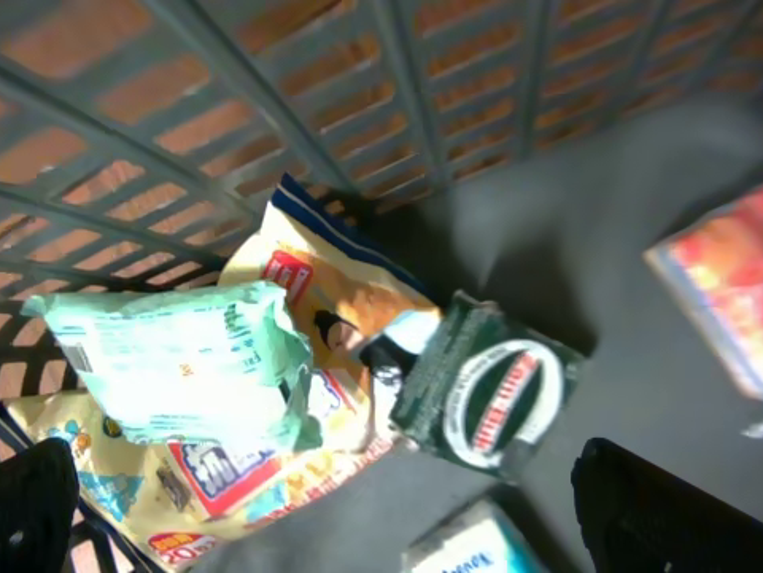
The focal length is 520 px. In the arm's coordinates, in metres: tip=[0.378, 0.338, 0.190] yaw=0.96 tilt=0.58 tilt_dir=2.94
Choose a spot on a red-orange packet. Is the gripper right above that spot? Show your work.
Red-orange packet: at (754, 287)
Spot straight below the gripper: (393, 391)
Gap right in the picture ~ 0.134 m
Gap up in the picture ~ 0.041 m
Picture right, in the arm's axes = (cos(yaw), sin(yaw)) = (cos(0.96), sin(0.96)) = (0.574, 0.819)
Picture up, in the arm's axes = (-sin(yaw), cos(yaw)) = (-0.819, 0.574)
Move = gap right * picture right + gap up * picture up = 0.134 * (0.574, 0.819) + 0.041 * (-0.819, 0.574) = (0.043, 0.133) m
Goal = tip + move = (0.378, 0.338) + (0.043, 0.133) = (0.421, 0.471) m
Distance to move = sqrt(0.043**2 + 0.133**2) = 0.140 m
Lined up (within 0.02 m)? 0.140 >= 0.02, so no
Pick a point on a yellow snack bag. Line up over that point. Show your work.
Yellow snack bag: at (339, 295)
Spot straight below the gripper: (393, 391)
Gap right in the picture ~ -0.017 m
Gap up in the picture ~ 0.038 m
Picture right, in the arm's axes = (cos(yaw), sin(yaw)) = (cos(0.96), sin(0.96)) = (0.574, 0.819)
Picture up, in the arm's axes = (-sin(yaw), cos(yaw)) = (-0.819, 0.574)
Move = gap right * picture right + gap up * picture up = -0.017 * (0.574, 0.819) + 0.038 * (-0.819, 0.574) = (-0.041, 0.008) m
Goal = tip + move = (0.378, 0.338) + (-0.041, 0.008) = (0.337, 0.346) m
Distance to move = sqrt((-0.041)**2 + 0.008**2) = 0.042 m
Already lined up (within 0.02 m)? 0.042 >= 0.02, so no
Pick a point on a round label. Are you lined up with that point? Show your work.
Round label: at (491, 390)
Spot straight below the gripper: (393, 391)
Gap right in the picture ~ 0.040 m
Gap up in the picture ~ 0.001 m
Picture right, in the arm's axes = (cos(yaw), sin(yaw)) = (cos(0.96), sin(0.96)) = (0.574, 0.819)
Picture up, in the arm's axes = (-sin(yaw), cos(yaw)) = (-0.819, 0.574)
Move = gap right * picture right + gap up * picture up = 0.040 * (0.574, 0.819) + 0.001 * (-0.819, 0.574) = (0.022, 0.033) m
Goal = tip + move = (0.378, 0.338) + (0.022, 0.033) = (0.400, 0.371) m
Distance to move = sqrt(0.022**2 + 0.033**2) = 0.040 m
Lined up (within 0.02 m)? 0.040 >= 0.02, so no
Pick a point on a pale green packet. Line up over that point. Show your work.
Pale green packet: at (182, 358)
Spot straight below the gripper: (393, 391)
Gap right in the picture ~ -0.067 m
Gap up in the picture ~ 0.014 m
Picture right, in the arm's axes = (cos(yaw), sin(yaw)) = (cos(0.96), sin(0.96)) = (0.574, 0.819)
Picture up, in the arm's axes = (-sin(yaw), cos(yaw)) = (-0.819, 0.574)
Move = gap right * picture right + gap up * picture up = -0.067 * (0.574, 0.819) + 0.014 * (-0.819, 0.574) = (-0.050, -0.047) m
Goal = tip + move = (0.378, 0.338) + (-0.050, -0.047) = (0.328, 0.291) m
Distance to move = sqrt((-0.050)**2 + (-0.047)**2) = 0.069 m
Already lined up (within 0.02 m)? 0.069 >= 0.02, so no
